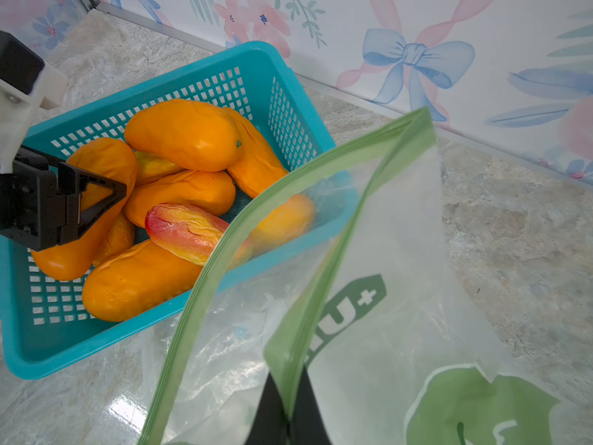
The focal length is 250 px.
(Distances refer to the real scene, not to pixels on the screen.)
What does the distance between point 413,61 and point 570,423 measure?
0.453 metres

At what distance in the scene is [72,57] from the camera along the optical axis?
0.470 m

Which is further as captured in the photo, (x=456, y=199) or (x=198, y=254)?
(x=456, y=199)

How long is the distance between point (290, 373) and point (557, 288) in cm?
42.9

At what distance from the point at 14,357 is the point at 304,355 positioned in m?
0.283

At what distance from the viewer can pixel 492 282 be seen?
335mm

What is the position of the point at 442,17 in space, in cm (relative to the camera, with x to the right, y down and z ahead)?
(17.7, -23.2, 30.6)

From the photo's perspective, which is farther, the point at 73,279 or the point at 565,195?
the point at 565,195

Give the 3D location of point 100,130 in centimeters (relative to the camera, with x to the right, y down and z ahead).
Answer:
(-25.6, -11.1, 31.9)

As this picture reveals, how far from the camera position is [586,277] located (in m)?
0.336

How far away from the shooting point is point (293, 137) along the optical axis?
334mm

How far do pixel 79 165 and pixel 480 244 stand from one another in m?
0.509

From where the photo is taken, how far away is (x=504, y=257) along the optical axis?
345mm

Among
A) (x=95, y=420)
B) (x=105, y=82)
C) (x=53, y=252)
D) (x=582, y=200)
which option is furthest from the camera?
(x=105, y=82)

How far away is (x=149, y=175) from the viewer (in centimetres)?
33.7

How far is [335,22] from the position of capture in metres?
0.365

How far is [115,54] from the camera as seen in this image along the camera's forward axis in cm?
47.0

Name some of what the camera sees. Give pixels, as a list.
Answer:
- empty zip-top bag (394, 250)
